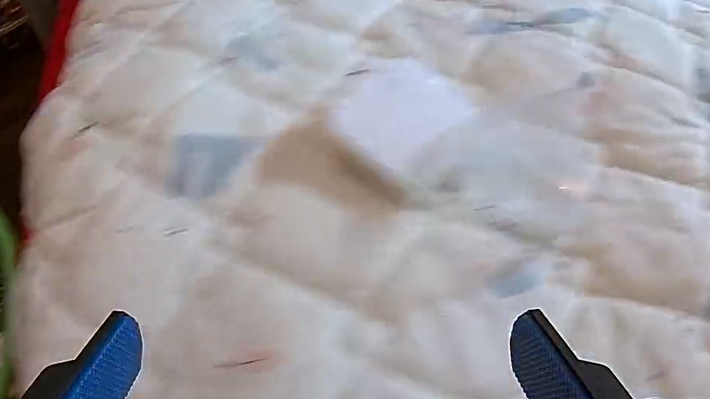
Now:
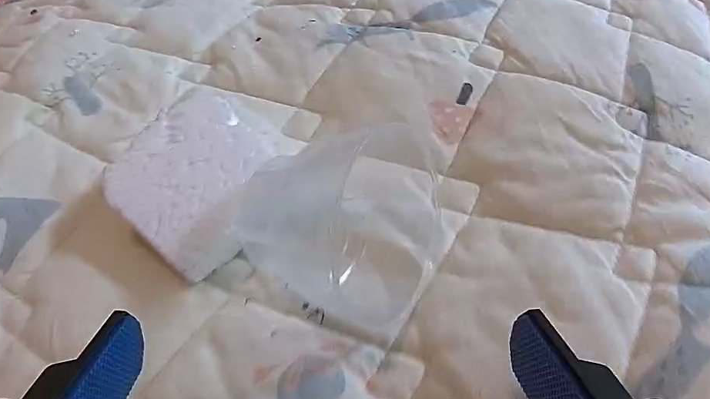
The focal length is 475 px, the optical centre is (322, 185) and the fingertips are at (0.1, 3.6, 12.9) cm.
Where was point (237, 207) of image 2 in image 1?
[451, 143]
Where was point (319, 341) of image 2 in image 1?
[512, 247]
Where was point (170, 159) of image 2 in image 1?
[391, 102]
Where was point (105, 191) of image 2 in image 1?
[328, 127]
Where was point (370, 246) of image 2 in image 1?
[541, 181]
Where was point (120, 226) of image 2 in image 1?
[329, 160]
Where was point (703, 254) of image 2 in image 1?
out of view
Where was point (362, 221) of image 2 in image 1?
[529, 164]
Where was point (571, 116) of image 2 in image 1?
[661, 102]
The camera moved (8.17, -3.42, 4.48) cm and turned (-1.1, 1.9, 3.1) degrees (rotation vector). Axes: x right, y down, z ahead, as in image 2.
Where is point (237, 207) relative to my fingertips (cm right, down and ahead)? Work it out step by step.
Match in image 1: (451, 143)
Lens distortion: small
Without the rotation = (451, 143) rotated by (1.1, -1.9, -3.1) degrees = (432, 128)
Parallax in x = 432 - 237 = 195 px
Pixels from centre = 432 - 322 = 110 px
Depth = (focal length * move right - pixels from centre * move ahead) / parallax = (475 * 8.17 - 110 * 4.48) / 195 = (3880.75 - 492.8) / 195 = 3387.95 / 195 = 17.4 cm
Right of the camera = (x - centre x) * depth / focal length = (237 - 322) * 17.4 / 475 = -3.1 cm
Down from the camera = (y - centre y) * depth / focal length = (207 - 185) * 17.4 / 475 = 0.8 cm
From the fingertips = (right, down, depth) - fingertips = (-3.1, 0.8, 17.4) - (0.1, 3.6, 12.9) = (-3.2, -2.8, 4.5) cm
Between the fingers? no
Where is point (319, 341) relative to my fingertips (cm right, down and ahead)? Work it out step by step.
Match in image 1: (512, 247)
Lens distortion: too large to triangulate
Depth ≈ 15.6 cm
Right of the camera ≈ -0.1 cm
Down from the camera ≈ 5.3 cm
From the fingertips = (right, down, depth) - fingertips = (-0.1, 5.3, 15.6) - (0.1, 3.6, 12.9) = (-0.2, 1.7, 2.7) cm
Between the fingers? no
